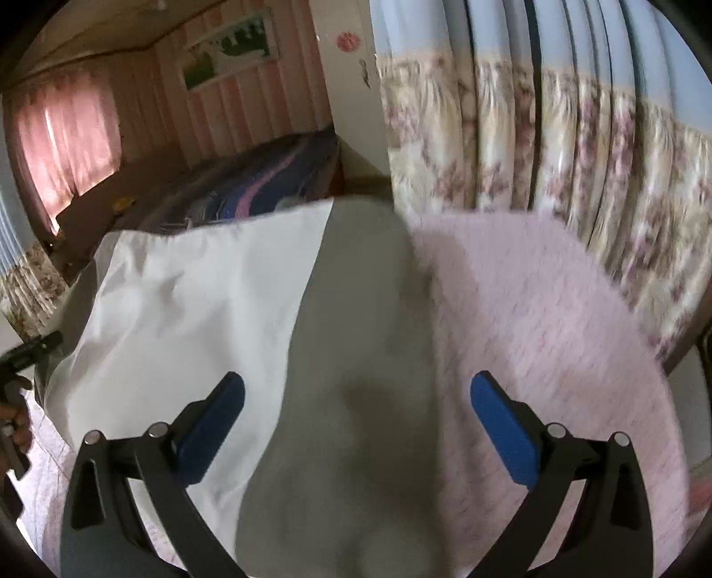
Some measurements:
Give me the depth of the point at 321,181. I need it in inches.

60.1 in

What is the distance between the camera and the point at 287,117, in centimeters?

257.8 cm

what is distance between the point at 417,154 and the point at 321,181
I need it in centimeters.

125.5 cm

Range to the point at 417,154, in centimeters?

38.4 cm

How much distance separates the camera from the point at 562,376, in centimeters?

16.2 cm

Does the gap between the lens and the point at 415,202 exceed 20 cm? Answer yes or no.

yes

